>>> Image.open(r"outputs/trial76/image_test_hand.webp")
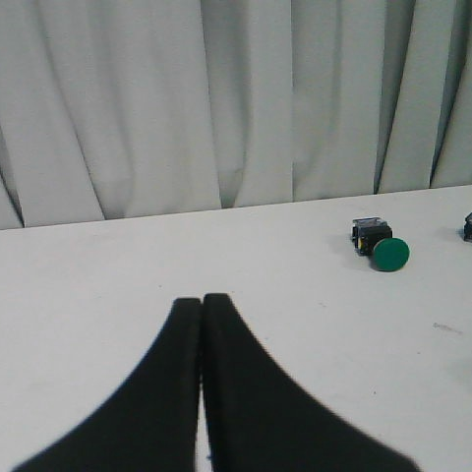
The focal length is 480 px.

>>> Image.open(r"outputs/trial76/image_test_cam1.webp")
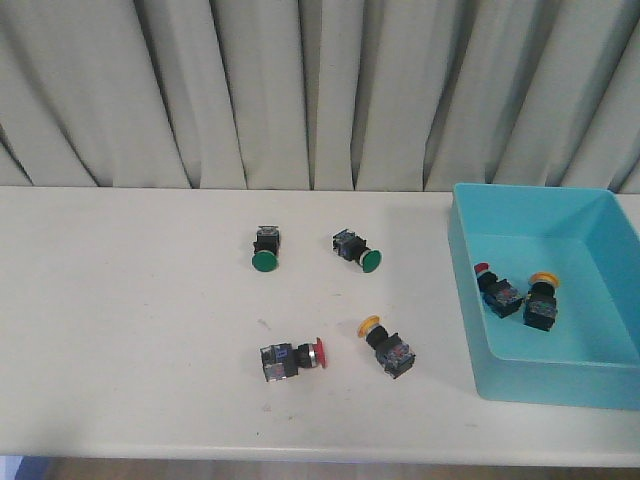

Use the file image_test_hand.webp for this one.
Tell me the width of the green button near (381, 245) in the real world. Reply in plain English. Just about 3.6 centimeters.
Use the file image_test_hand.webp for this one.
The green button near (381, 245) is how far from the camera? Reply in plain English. I'd estimate 51.4 centimeters.
